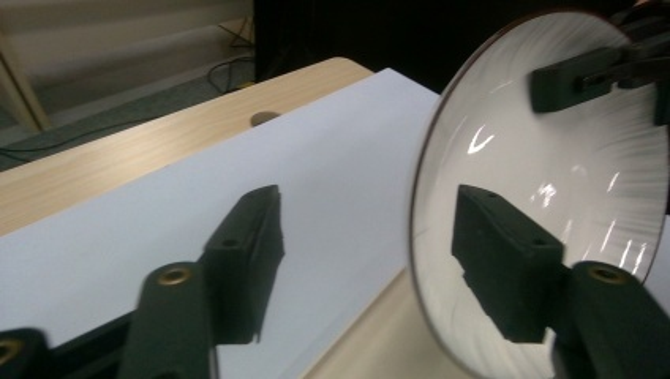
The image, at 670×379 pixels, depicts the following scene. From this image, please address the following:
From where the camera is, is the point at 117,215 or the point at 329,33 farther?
the point at 329,33

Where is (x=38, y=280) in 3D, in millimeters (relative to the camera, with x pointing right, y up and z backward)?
(-216, -66, -247)

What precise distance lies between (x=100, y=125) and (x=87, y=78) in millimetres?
345

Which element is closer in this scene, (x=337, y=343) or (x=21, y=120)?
(x=337, y=343)

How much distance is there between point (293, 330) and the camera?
25.4cm

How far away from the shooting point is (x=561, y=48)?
0.553 feet

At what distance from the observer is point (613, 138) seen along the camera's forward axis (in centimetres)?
20.2

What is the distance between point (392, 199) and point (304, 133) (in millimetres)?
139

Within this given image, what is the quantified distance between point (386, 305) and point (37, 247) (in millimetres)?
278

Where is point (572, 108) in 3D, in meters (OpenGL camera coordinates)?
(0.132, 0.045, -0.189)

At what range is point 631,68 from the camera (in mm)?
167

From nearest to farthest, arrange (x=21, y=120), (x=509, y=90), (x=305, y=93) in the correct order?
1. (x=509, y=90)
2. (x=305, y=93)
3. (x=21, y=120)

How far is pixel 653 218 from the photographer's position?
0.20 meters

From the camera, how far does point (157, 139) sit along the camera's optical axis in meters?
0.40

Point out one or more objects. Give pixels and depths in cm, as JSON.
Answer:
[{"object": "plate", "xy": [569, 158], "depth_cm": 19.8}]

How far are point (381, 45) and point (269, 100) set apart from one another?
862mm

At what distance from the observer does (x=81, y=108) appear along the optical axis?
1391 millimetres

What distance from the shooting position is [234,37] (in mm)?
2057
